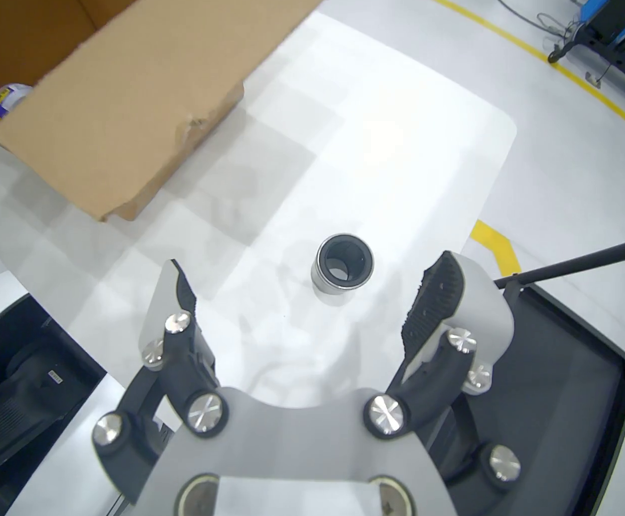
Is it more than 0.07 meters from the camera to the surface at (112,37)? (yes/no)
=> Yes.
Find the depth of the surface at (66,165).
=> 12.0 centimeters.
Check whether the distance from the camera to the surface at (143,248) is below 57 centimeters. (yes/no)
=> Yes.
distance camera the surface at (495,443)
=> 6.3 centimeters.
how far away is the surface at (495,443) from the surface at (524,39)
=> 254.5 centimeters.
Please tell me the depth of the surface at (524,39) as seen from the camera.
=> 144.0 centimeters.
